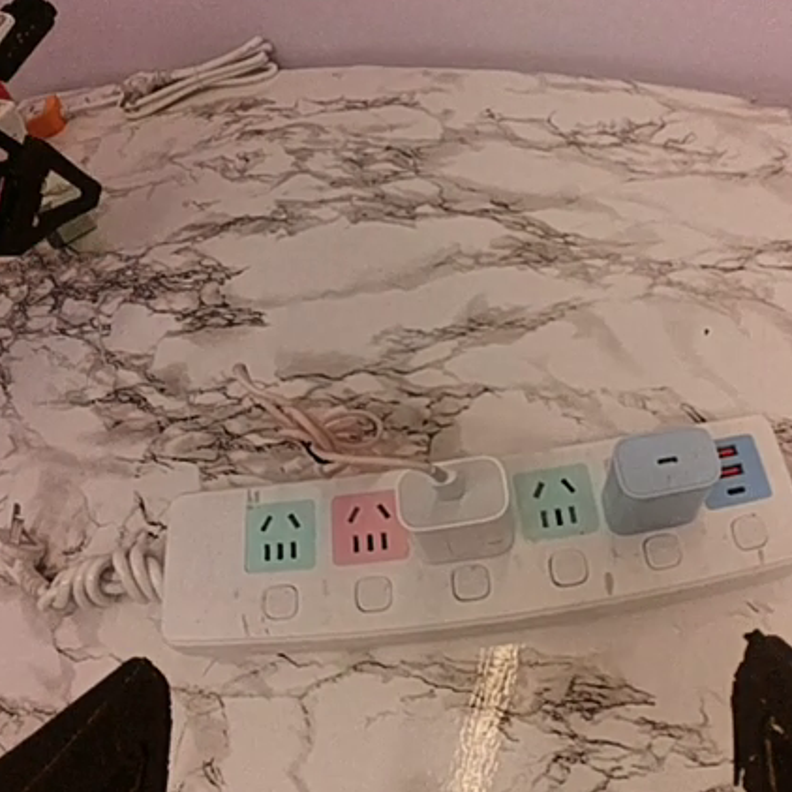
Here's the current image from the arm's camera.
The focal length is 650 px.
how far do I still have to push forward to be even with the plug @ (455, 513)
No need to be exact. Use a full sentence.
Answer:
The plug @ (455, 513) lies ahead of the gripper tips, along the gripper axis, by 5 in.
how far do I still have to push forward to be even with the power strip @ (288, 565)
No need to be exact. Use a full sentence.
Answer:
The power strip @ (288, 565) lies ahead of the gripper tips, along the gripper axis, by 6 in.
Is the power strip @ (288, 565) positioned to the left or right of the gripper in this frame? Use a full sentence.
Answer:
The power strip @ (288, 565) is positioned to the gripper's left.
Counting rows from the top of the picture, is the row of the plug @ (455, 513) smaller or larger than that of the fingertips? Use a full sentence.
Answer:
The row number is smaller for the plug @ (455, 513).
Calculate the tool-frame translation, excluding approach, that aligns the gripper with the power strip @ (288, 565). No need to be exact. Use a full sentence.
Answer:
To center the power strip @ (288, 565) on the tool axis, the gripper moves 3 in to the left and 4 in down.
